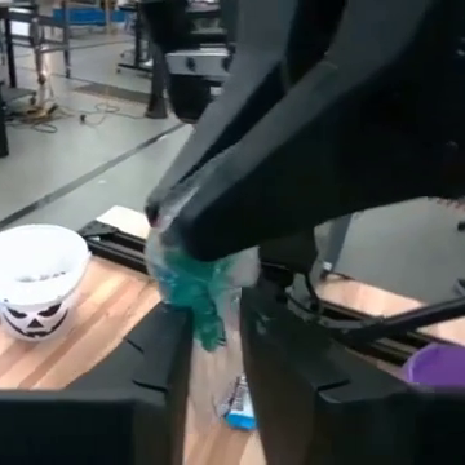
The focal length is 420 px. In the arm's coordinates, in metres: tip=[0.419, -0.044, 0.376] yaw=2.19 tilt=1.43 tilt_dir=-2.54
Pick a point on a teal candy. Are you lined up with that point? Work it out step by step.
Teal candy: pixel (199, 287)
Spot straight below the gripper: (220, 308)
Error right in the picture ~ -0.008 m
Error up in the picture ~ -0.011 m (measured in the arm's xy plane; from this camera angle, the point appears above the landing spot)
Picture right, in the arm's axes = (cos(yaw), sin(yaw)) = (cos(2.19), sin(2.19)) = (-0.580, 0.814)
Picture up, in the arm's axes = (-sin(yaw), cos(yaw)) = (-0.814, -0.580)
Move = error right * picture right + error up * picture up = -0.008 * (-0.580, 0.814) + (-0.011) * (-0.814, -0.580) = (0.014, 0.000) m
New position = tip + move = (0.419, -0.044) + (0.014, 0.000) = (0.433, -0.044) m
Distance to move = sqrt(0.014**2 + 0.000**2) = 0.014 m
Lined up (within 0.02 m)? 0.014 < 0.02, so yes
